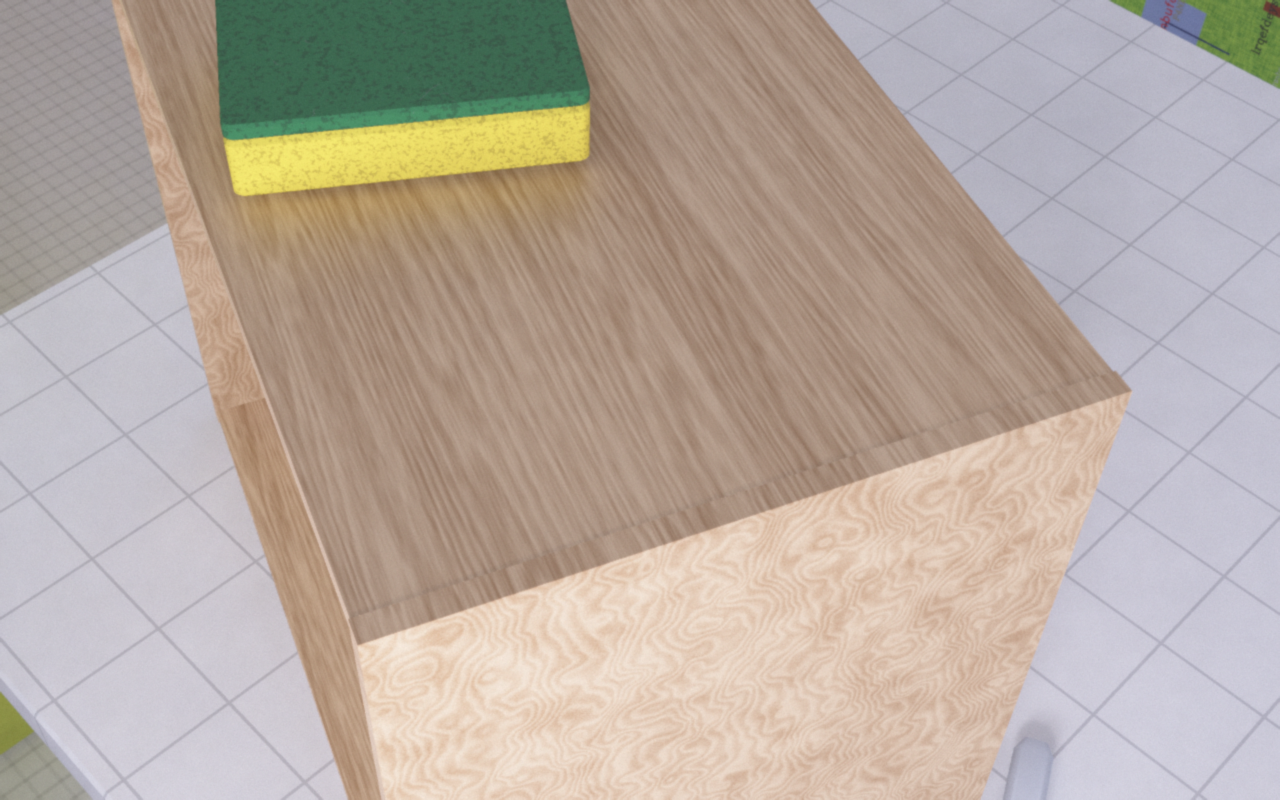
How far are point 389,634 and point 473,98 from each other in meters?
0.179

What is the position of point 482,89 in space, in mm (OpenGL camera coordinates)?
(-49, 96, -513)

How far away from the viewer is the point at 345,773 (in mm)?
684

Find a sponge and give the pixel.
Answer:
[396,89]

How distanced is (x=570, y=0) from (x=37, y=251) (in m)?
1.525

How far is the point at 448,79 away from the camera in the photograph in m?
0.516

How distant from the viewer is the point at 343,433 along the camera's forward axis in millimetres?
458

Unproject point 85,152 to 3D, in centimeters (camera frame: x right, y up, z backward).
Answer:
(-69.2, 30.9, -207.6)

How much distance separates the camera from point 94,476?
79.4 centimetres

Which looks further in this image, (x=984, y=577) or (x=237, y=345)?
(x=237, y=345)

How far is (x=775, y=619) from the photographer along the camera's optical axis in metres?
0.487

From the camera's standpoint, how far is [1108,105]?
1002mm

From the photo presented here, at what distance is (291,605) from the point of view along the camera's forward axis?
2.420 ft

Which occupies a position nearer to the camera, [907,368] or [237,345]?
[907,368]

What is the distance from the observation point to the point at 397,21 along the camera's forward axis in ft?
1.756

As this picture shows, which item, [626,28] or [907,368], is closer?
[907,368]

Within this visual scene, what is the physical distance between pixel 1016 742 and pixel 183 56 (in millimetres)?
436

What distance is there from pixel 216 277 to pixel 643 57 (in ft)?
0.883
